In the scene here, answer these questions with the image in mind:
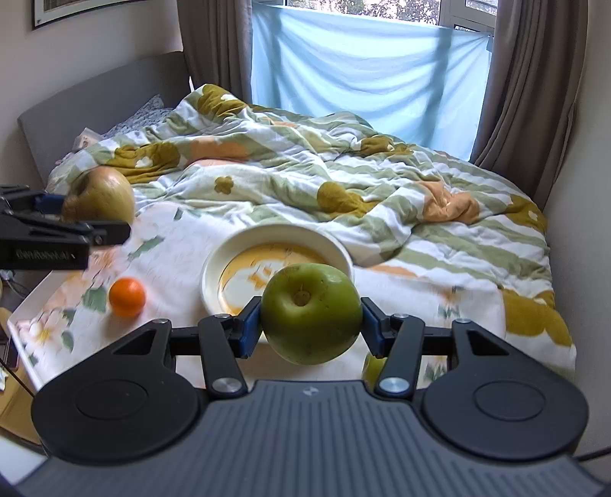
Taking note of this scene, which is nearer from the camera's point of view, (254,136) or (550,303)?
(550,303)

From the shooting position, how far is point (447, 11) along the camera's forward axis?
91.6 cm

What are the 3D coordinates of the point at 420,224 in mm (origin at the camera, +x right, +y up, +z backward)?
(327, 29, -796)

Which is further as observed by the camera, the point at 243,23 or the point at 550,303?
the point at 243,23

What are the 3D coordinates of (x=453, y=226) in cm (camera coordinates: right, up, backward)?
(43.9, 2.4, -79.0)

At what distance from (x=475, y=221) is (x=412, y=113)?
79.6cm

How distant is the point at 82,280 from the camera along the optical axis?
364 mm

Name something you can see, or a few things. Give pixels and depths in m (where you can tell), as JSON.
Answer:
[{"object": "rumpled striped duvet", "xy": [344, 172], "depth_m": 0.998}, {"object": "orange", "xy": [127, 297], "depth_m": 0.313}, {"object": "green apple", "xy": [311, 314], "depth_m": 0.112}, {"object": "small table", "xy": [23, 306]}]

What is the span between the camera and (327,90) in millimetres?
1445

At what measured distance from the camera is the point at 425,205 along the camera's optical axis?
31.22 inches

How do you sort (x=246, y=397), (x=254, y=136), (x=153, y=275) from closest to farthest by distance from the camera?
(x=246, y=397), (x=153, y=275), (x=254, y=136)

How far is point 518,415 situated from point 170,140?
1.219 metres

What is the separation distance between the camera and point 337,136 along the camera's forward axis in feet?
3.744

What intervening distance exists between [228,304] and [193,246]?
0.142 meters

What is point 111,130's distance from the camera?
3.587ft

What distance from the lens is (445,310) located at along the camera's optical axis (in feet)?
1.178

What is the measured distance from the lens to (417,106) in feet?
4.247

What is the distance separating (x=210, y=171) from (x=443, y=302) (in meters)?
0.792
